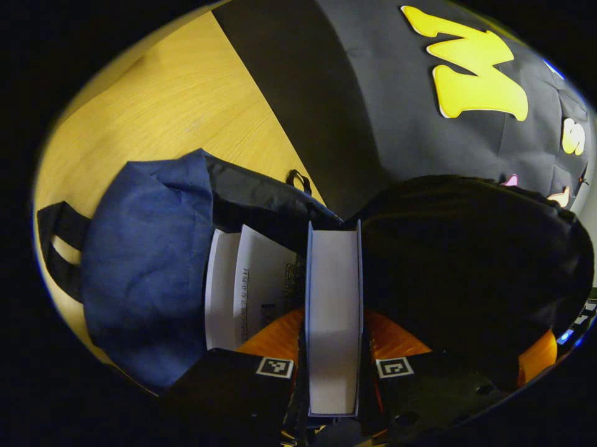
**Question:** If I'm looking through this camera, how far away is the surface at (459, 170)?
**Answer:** 37 cm

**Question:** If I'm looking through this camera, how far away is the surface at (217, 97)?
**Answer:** 22 cm

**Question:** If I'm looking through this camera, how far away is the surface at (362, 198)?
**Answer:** 52 cm

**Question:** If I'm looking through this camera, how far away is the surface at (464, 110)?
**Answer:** 24 cm

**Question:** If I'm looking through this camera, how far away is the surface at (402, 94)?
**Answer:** 27 cm

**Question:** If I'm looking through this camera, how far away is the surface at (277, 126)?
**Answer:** 39 cm

